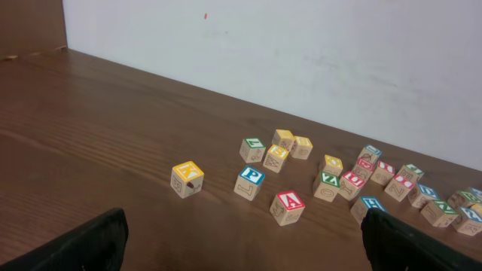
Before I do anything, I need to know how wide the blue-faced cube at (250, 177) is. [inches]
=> ~1.3 in
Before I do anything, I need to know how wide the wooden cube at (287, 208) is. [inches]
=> ~1.6 in
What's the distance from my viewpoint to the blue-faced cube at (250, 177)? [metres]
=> ~0.327 m
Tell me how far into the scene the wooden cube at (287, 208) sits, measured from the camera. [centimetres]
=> ~29.8 cm
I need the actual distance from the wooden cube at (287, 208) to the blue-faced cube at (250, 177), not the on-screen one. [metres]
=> ~0.062 m
